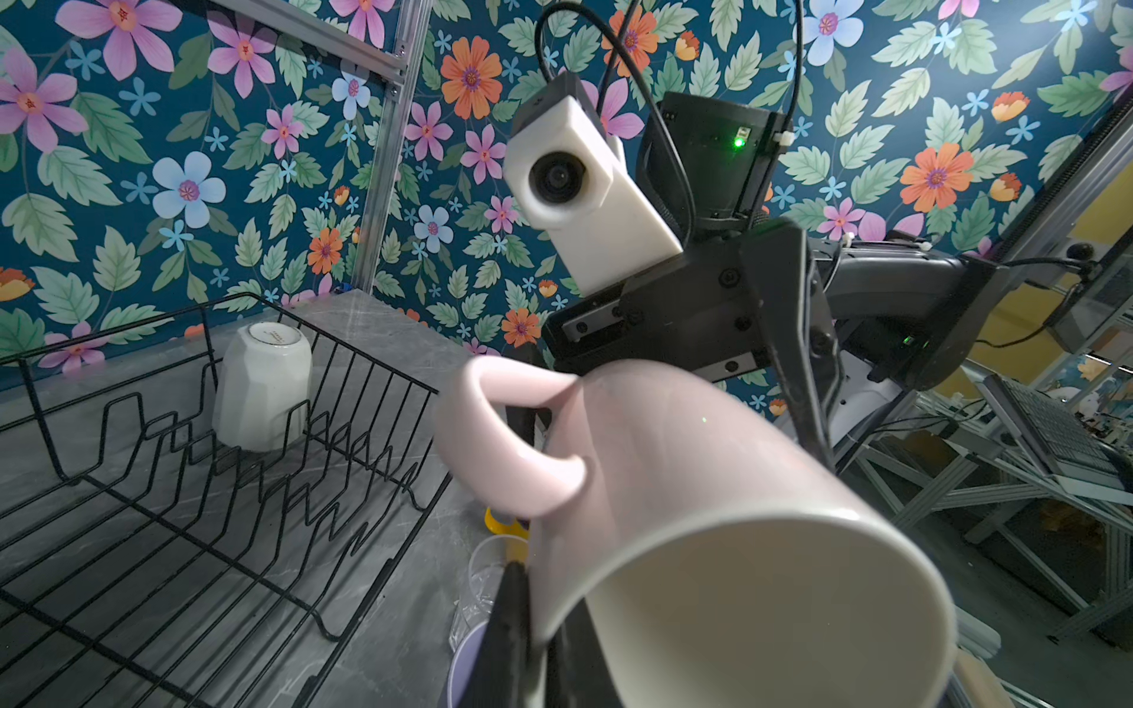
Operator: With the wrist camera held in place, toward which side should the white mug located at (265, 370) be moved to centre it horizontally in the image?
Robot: right
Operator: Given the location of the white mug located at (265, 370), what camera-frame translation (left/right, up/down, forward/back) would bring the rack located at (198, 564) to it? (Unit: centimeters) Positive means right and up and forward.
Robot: (2.8, 15.5, 4.3)
